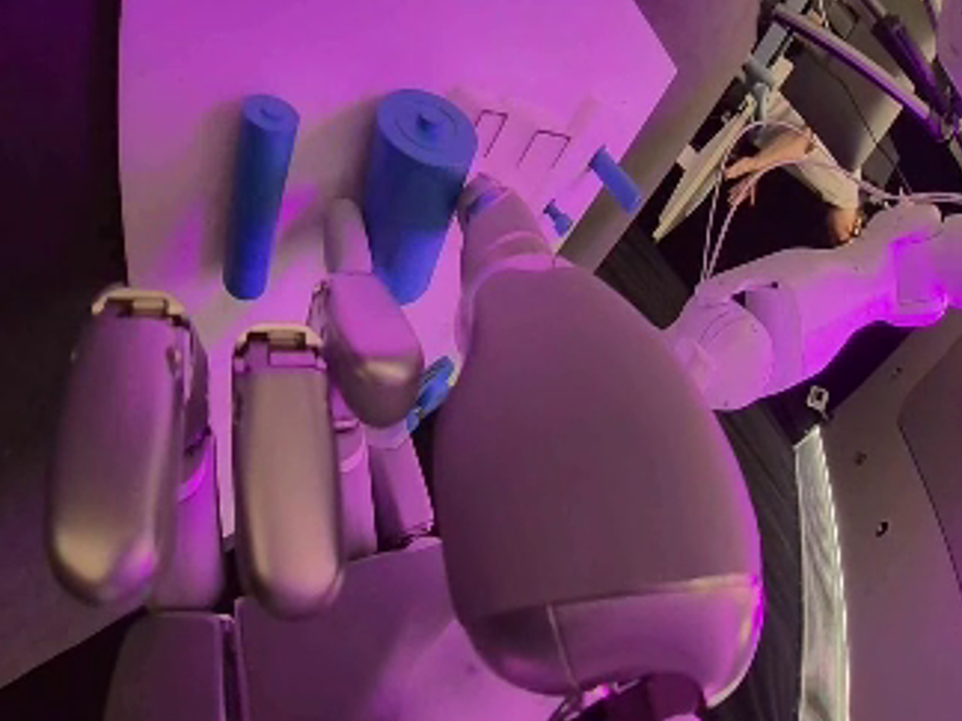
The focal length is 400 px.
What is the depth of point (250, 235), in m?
0.10
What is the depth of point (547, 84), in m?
0.17
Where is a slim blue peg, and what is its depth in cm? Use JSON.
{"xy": [262, 191], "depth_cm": 9.1}
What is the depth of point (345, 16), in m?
0.09
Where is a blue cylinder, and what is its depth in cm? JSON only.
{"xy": [423, 179], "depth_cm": 11.6}
